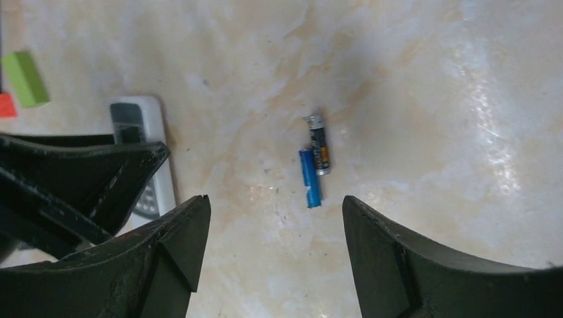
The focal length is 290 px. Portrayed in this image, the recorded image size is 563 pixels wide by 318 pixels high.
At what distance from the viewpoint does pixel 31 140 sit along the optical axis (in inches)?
7.42

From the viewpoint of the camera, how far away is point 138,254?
7.5cm

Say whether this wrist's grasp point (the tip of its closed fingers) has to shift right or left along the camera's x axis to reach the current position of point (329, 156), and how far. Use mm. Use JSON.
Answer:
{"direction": "right", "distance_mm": 38}

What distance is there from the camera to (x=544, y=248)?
0.568 feet

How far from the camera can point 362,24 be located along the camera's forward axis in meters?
0.17

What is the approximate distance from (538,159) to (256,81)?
18.0 cm

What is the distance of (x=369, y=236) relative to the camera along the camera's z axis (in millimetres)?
104

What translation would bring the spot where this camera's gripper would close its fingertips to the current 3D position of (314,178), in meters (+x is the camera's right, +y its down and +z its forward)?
(0.027, -0.008, 0.056)

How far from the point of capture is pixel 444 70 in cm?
16.6

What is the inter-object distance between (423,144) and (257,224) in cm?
14.2

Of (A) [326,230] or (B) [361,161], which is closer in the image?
(B) [361,161]

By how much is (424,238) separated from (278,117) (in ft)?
0.46

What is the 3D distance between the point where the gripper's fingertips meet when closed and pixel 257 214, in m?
0.10

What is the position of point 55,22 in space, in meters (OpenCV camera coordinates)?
(-0.207, -0.127, 0.259)

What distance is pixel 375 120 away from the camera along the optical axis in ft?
0.61

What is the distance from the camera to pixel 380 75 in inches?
7.02

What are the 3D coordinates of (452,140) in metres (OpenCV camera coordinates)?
(0.104, -0.013, 0.174)

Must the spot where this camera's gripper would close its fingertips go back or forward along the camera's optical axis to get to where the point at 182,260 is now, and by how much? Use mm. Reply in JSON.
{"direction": "back", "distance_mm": 42}

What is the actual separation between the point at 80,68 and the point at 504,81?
0.33 m

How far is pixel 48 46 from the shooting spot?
27.1cm

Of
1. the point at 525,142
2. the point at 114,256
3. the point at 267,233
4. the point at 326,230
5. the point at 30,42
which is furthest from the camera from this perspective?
the point at 30,42

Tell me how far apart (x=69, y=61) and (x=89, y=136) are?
0.321 ft

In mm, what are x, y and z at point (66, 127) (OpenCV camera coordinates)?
(-224, -35, 294)

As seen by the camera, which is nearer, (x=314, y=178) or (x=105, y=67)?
(x=314, y=178)

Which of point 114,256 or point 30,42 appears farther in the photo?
point 30,42

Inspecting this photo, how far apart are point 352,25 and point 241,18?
0.08 meters

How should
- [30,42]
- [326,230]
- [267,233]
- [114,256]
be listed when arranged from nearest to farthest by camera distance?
1. [114,256]
2. [326,230]
3. [267,233]
4. [30,42]
